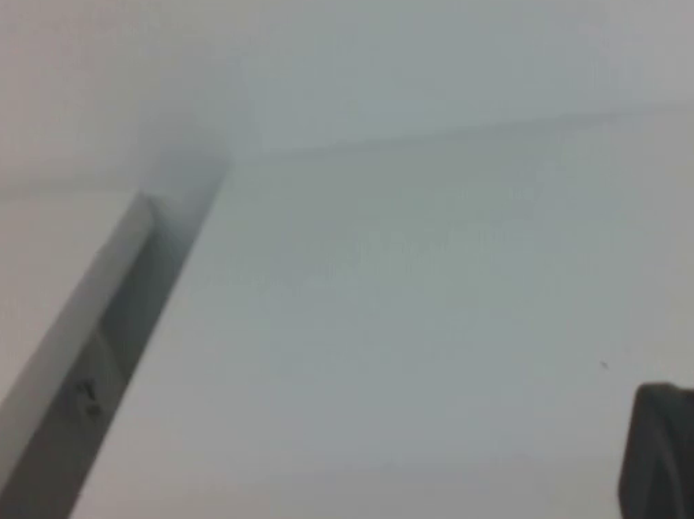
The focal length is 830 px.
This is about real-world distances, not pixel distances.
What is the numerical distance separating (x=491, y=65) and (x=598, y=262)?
0.18m

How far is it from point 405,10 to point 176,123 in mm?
184

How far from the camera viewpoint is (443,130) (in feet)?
1.93

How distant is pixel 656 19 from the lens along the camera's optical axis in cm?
53.4

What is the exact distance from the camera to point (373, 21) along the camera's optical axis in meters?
0.55

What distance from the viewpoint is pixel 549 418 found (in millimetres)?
353

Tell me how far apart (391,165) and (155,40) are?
0.605ft

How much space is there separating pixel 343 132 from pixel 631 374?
301mm

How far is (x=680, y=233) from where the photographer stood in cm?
44.5

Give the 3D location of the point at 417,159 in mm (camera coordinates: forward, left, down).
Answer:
(603, -51, -73)

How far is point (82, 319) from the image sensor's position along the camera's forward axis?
53.0 cm

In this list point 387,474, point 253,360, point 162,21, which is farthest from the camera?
point 162,21

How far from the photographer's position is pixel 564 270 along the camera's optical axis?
0.44 metres

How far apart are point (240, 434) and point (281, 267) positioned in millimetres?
146

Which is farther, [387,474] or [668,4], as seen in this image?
[668,4]

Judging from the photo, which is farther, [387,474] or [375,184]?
[375,184]

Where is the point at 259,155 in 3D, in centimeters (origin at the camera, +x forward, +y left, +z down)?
(61.6, 6.4, -7.7)

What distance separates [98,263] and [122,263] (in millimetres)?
28

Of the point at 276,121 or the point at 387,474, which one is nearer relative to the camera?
the point at 387,474

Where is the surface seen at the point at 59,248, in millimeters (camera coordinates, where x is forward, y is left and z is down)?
(580, 195, -8)

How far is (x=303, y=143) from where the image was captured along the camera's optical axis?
60.4 centimetres

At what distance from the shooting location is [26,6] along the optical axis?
0.56m

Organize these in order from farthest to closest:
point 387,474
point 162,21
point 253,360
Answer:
point 162,21, point 253,360, point 387,474
